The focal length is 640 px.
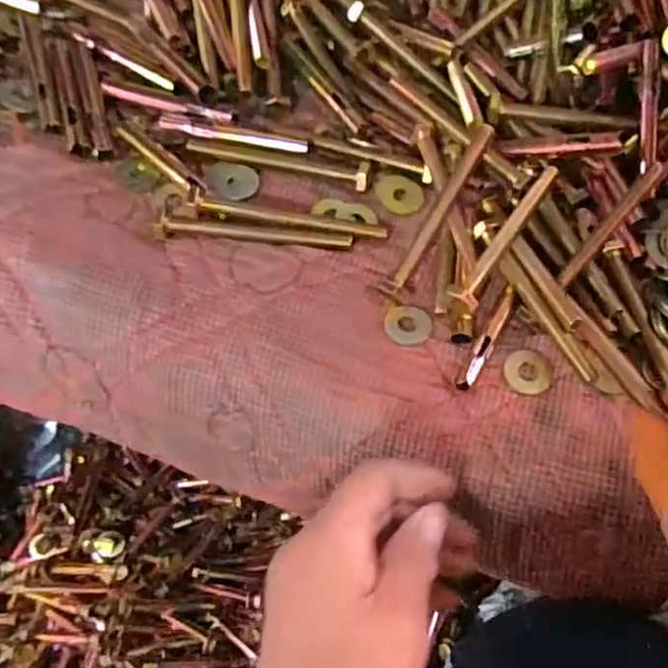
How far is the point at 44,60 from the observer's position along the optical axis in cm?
42.7

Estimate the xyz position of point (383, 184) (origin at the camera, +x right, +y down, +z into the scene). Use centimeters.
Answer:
(3.2, -8.6, 38.4)

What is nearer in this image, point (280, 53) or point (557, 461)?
point (557, 461)

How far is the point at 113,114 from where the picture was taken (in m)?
0.424

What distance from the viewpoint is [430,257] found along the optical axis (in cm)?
35.4

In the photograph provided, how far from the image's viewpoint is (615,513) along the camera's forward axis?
271 mm

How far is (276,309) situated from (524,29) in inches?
9.34

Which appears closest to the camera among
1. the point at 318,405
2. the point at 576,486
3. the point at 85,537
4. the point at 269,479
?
the point at 576,486

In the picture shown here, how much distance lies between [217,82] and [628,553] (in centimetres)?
35.2

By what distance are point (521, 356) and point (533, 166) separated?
0.115 metres

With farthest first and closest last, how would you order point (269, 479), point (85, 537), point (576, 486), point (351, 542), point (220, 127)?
point (85, 537), point (220, 127), point (269, 479), point (576, 486), point (351, 542)

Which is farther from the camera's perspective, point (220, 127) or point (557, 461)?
point (220, 127)

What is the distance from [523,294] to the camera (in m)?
0.321

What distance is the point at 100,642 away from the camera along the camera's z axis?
0.640 m

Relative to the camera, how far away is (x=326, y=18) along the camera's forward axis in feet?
1.434

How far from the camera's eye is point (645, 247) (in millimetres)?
340

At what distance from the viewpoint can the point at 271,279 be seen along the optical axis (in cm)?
35.6

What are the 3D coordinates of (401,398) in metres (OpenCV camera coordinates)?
(0.034, 0.032, 0.308)

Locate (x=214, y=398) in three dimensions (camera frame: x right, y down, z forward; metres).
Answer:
(-0.059, 0.035, 0.347)

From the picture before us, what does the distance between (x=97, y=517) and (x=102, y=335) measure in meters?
0.393

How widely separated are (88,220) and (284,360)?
140mm

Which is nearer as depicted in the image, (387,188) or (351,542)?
(351,542)

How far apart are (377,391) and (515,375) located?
70 mm
